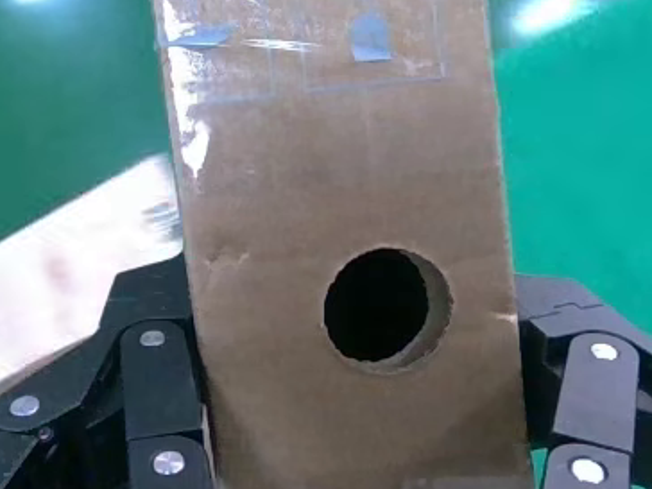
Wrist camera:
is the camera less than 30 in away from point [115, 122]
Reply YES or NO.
YES

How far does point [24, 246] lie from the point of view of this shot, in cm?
Its depth is about 60.9 cm.

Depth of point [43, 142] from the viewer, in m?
0.625 m or so.

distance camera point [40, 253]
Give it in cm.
It's roughly 60.7 cm from the lens.

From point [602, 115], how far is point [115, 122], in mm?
It comes to 385 mm.

